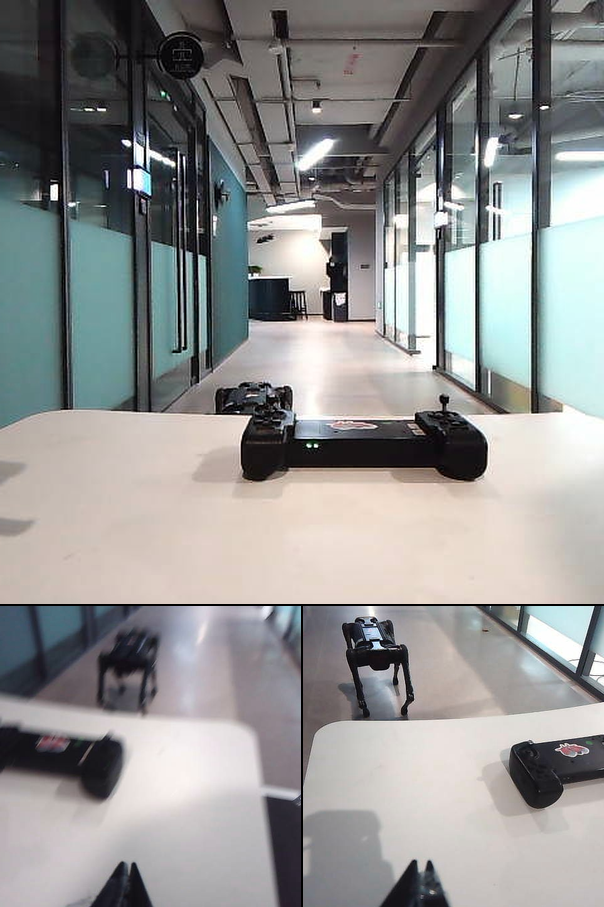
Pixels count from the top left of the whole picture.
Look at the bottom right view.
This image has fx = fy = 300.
Query: Please estimate the fingertips' distance from the remote control at pixel (585, 764). Give it in mm. A rough figure will do. Format: JSON
Result: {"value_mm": 410}
